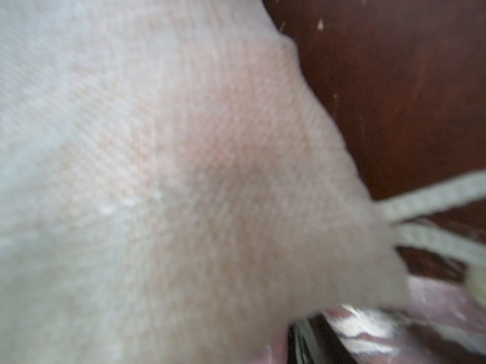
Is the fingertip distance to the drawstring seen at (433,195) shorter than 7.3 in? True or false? True
